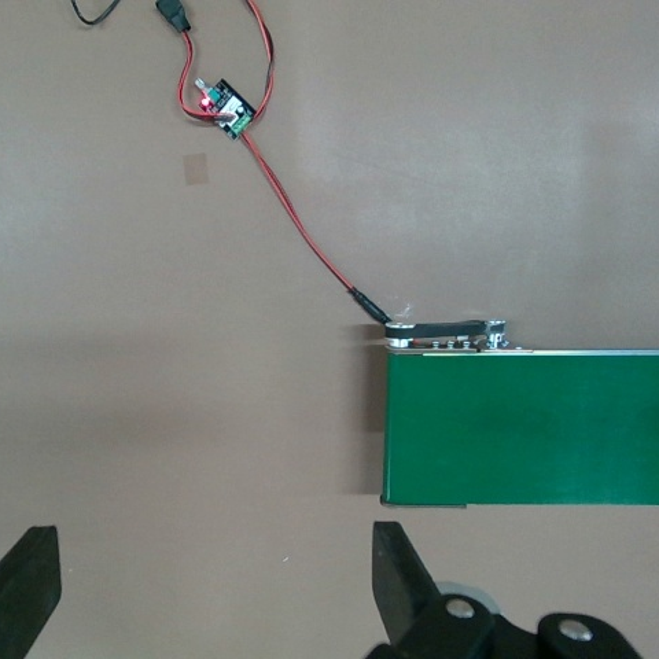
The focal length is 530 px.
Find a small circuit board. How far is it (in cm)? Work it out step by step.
Location: (218, 99)
Opposite edges: (198, 79), (245, 126)
Apparent span = √((245 - 198)² + (126 - 79)²) = 66 px
Physical span ≈ 6.7 cm
Distance from the camera = focal length × physical span / apparent span = 530 × 6.7 / 66 = 53.8 cm
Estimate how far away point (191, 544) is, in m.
0.602
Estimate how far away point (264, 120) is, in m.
0.529
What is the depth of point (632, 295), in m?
0.546
